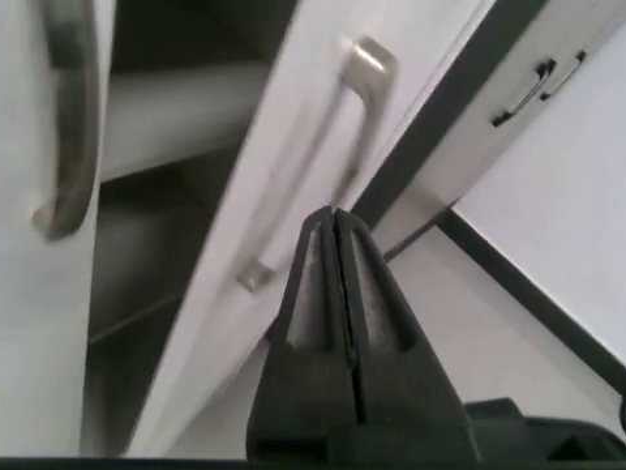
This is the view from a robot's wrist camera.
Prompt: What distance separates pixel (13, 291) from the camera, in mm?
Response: 171 millimeters

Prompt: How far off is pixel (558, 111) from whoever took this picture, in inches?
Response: 46.9 inches

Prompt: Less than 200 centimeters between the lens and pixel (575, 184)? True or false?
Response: true

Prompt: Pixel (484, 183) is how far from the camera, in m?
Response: 1.356 meters

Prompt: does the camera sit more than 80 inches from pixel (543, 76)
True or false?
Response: false

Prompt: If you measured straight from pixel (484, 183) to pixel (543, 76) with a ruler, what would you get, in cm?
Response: 59.7 centimeters

